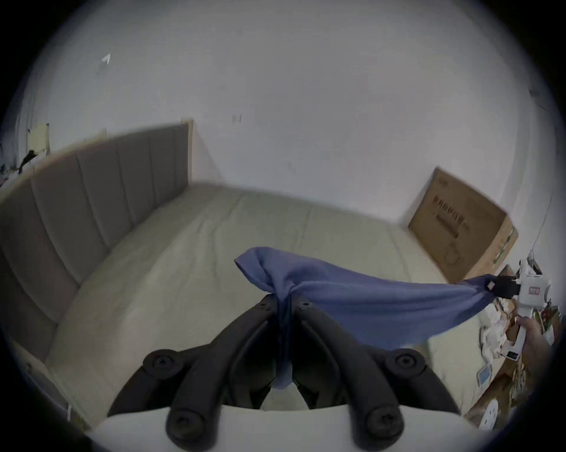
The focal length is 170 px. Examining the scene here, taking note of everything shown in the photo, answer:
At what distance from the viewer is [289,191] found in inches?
37.02

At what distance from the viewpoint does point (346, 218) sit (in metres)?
0.864

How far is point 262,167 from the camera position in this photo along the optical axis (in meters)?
0.871

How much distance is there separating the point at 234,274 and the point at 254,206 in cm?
41.0

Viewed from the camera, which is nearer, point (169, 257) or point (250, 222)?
point (169, 257)

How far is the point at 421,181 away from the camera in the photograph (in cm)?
82.9

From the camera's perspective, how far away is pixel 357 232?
76.6 cm

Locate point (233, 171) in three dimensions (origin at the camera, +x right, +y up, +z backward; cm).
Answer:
(-28.1, 31.5, -88.7)

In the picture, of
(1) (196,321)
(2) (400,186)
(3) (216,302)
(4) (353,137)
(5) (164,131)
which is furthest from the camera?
(2) (400,186)

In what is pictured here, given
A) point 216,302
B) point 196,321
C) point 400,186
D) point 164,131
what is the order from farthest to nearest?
point 400,186 → point 164,131 → point 216,302 → point 196,321

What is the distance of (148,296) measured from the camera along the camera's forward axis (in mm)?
300

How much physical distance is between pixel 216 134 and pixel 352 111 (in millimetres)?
722

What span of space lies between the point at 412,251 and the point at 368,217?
13.29 inches

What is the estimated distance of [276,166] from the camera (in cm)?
86.4

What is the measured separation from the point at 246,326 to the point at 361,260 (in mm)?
605

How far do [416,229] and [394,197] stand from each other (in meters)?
0.294

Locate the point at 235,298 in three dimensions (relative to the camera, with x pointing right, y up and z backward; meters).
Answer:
(-0.114, -0.173, -0.370)

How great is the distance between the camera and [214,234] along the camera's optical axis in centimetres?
54.7

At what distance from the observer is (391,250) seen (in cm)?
69.0

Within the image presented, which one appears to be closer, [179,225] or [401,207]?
[179,225]

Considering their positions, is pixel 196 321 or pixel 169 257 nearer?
pixel 196 321

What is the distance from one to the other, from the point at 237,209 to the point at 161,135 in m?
0.486

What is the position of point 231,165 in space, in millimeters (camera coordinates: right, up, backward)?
(-288, 345, -868)
